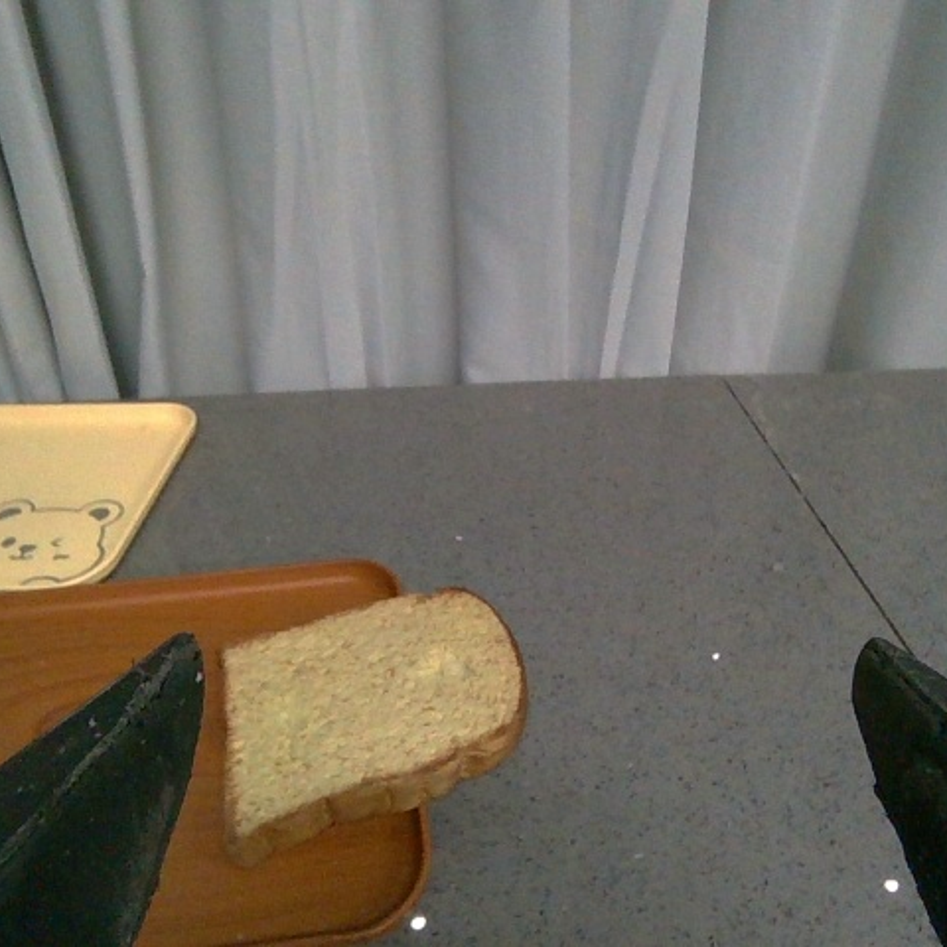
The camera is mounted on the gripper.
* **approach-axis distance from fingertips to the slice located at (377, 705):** 18.5 cm
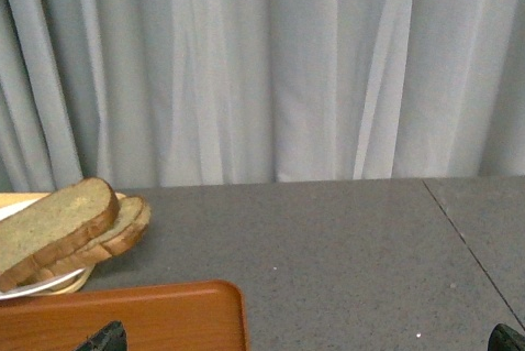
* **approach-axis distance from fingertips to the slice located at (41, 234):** 32.5 cm
